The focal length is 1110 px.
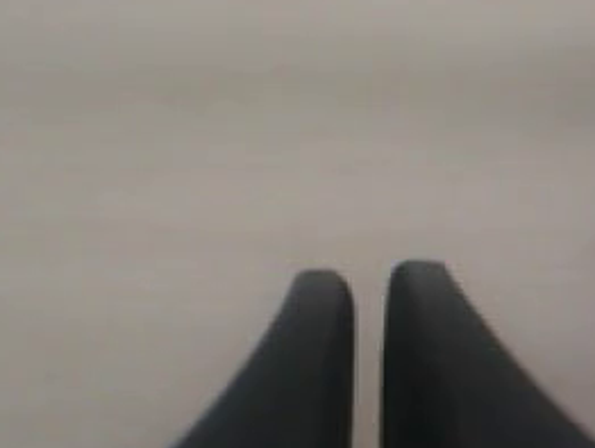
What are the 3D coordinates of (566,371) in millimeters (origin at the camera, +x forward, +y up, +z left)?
(332, -43, -79)

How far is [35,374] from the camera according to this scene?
13.62 inches

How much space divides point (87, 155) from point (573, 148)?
187 mm

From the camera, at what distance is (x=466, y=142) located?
1.415 feet

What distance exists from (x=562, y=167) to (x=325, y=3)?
0.17 m

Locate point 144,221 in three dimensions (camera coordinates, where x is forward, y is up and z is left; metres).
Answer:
(0.402, 0.001, 0.054)

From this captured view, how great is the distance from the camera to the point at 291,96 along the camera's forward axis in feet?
1.53

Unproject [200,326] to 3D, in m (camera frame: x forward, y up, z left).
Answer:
(0.358, -0.031, 0.030)

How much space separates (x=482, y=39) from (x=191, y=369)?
0.755 feet

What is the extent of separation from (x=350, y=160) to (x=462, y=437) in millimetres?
345

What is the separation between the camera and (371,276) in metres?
0.37

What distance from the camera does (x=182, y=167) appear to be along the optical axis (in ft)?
1.40

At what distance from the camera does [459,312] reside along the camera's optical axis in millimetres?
104

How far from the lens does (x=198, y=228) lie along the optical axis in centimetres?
39.8

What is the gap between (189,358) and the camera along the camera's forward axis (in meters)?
0.35

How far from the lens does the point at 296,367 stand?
0.309 ft

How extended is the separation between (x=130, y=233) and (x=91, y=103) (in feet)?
0.30

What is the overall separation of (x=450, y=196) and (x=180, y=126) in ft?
0.38
